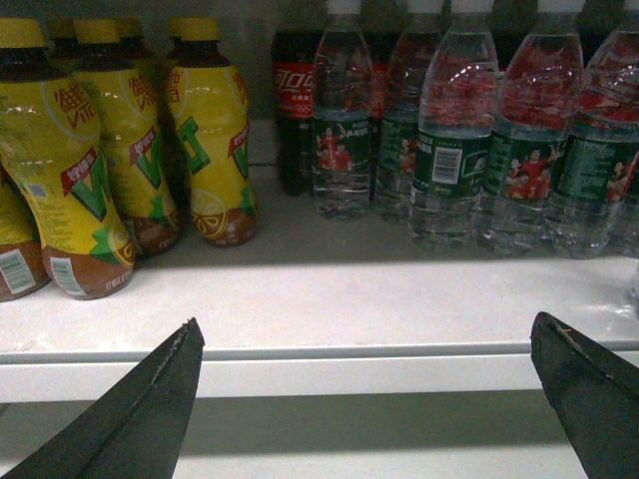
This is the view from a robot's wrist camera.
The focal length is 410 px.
Measured from the camera, the farther of the spot at pixel (192, 367) and the spot at pixel (378, 220) is the spot at pixel (378, 220).
Measured from the camera, the farther of the dark cola bottle at pixel (292, 111) and the spot at pixel (21, 124) is the dark cola bottle at pixel (292, 111).
Seen from the camera, the spot at pixel (522, 57) lies at a depth of 32 centimetres.
Measured from the camera, the spot at pixel (317, 232) is 44 centimetres away.
